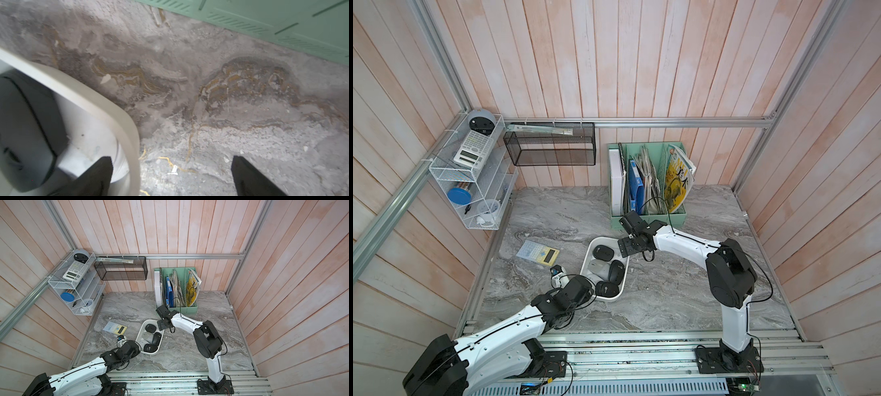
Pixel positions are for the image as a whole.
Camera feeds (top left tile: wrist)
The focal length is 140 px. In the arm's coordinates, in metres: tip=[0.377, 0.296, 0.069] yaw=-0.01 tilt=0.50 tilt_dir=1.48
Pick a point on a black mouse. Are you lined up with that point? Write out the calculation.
Black mouse: pixel (22, 134)
Where the gripper would land: (171, 137)
Gap right in the picture ≈ -0.104 m
Gap up in the picture ≈ 0.019 m
Picture right, in the arm's axes = (cos(yaw), sin(yaw)) = (cos(-0.01), sin(-0.01)) = (1.000, -0.010)
Picture up, in the arm's axes = (-sin(yaw), cos(yaw)) = (0.010, 1.000)
Move = gap right × picture right + gap up × picture up = -0.104 × (1.000, -0.010) + 0.019 × (0.010, 1.000) = (-0.104, 0.020) m
New position = tip + move = (0.377, 0.296) + (-0.104, 0.020) = (0.273, 0.316) m
Length of the move = √((-0.104)² + 0.020²) = 0.106 m
Lined up (within 0.02 m)? 0.106 ≥ 0.02, so no
